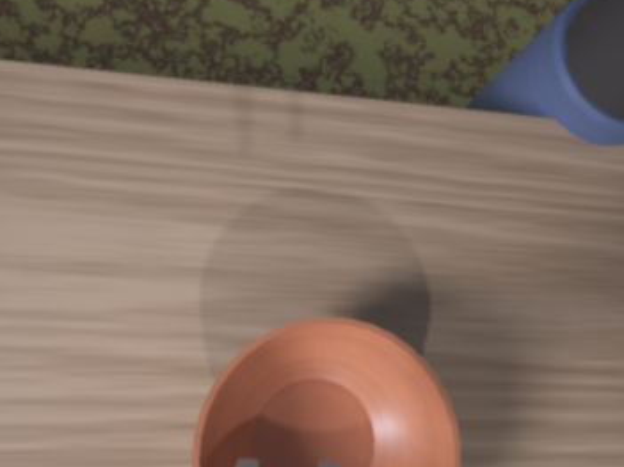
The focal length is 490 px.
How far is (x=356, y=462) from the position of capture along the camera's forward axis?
230mm

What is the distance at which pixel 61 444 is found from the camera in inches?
8.18

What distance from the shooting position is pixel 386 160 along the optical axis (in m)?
0.282

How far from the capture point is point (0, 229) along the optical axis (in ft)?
0.748

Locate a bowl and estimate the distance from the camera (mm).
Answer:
[328,416], 234 mm

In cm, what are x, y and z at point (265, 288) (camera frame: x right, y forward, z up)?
(-2.4, 24.8, -2.9)

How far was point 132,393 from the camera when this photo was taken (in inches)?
8.68

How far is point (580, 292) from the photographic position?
0.942ft

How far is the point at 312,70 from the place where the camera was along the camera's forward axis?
1.191 meters

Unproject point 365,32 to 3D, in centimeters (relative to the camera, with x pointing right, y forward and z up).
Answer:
(12.2, 124.8, 46.3)

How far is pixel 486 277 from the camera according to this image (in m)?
0.277
